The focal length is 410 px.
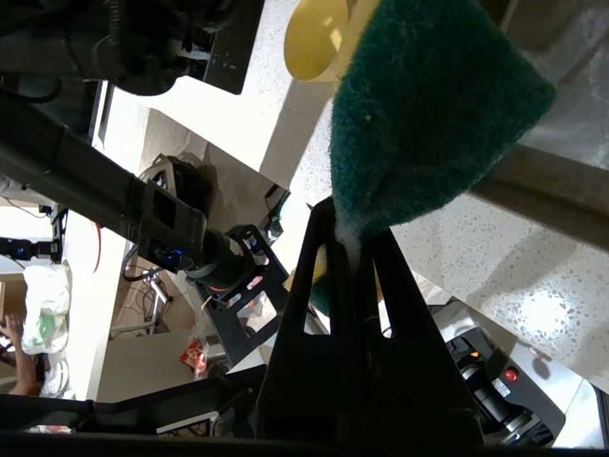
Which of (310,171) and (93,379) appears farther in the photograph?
(93,379)

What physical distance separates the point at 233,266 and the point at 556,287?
45.4cm

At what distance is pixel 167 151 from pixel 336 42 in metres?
2.29

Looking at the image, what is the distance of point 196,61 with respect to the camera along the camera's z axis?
87.8 cm

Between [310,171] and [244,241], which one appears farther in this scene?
[244,241]

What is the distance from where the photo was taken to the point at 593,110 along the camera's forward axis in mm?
499

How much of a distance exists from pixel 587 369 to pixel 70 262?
1.74 m

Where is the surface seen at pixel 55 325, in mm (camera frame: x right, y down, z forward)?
(-949, 369, 1556)

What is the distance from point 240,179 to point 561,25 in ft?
6.05

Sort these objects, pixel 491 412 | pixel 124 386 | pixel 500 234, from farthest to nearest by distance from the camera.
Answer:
pixel 124 386, pixel 491 412, pixel 500 234

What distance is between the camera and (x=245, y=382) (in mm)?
333

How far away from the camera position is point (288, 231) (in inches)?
76.30

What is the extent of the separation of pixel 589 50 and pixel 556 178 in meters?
0.16

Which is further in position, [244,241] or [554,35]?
[244,241]

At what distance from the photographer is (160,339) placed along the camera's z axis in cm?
209.6

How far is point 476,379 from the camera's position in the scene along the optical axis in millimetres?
1018

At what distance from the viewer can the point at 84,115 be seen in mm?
1267

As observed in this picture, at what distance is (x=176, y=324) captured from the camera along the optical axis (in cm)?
262.7

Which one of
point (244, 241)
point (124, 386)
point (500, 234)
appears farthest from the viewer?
point (124, 386)

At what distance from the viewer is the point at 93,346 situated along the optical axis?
139.3 centimetres

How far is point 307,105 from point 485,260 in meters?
0.36

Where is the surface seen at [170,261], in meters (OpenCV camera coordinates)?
(-0.179, 0.044, 0.547)

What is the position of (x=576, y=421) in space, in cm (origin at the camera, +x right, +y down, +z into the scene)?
(57.6, 40.8, 84.9)
